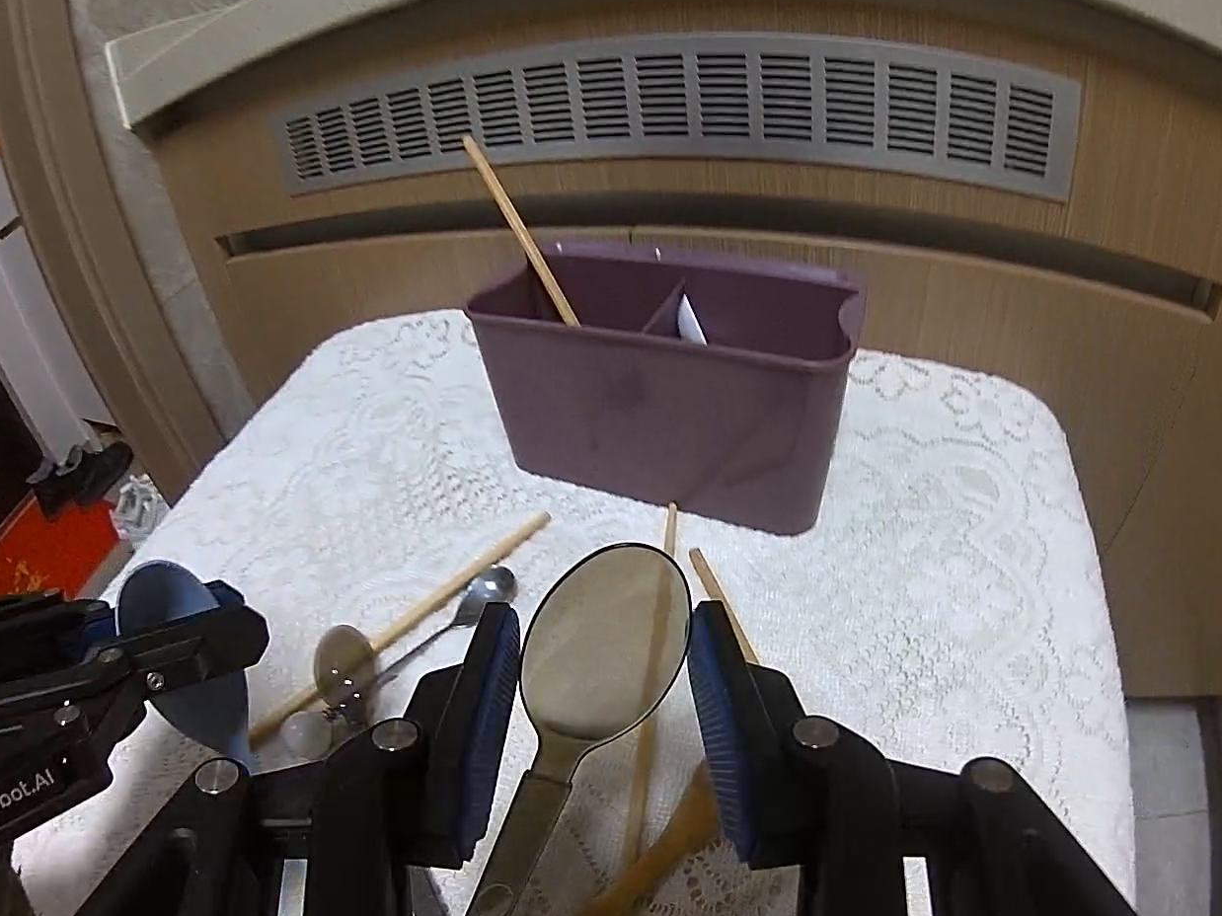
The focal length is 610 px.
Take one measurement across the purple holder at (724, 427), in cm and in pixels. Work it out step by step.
Physical size ~ 13.3 cm
Edges: (622, 495), (679, 252)
Size in pixels = sqrt((679 - 622)**2 + (495 - 252)**2) = 250 px
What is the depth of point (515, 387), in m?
0.310
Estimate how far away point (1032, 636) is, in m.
0.224
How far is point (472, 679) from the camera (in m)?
0.092
